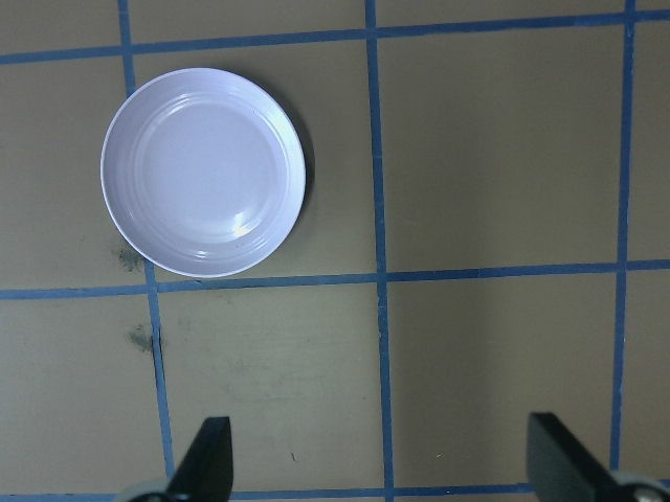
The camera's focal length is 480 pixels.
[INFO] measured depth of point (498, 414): 512 mm
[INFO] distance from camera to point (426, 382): 510 mm
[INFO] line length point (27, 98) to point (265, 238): 280 mm
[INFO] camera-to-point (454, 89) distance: 469 mm
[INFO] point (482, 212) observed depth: 484 mm
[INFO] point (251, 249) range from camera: 485 mm
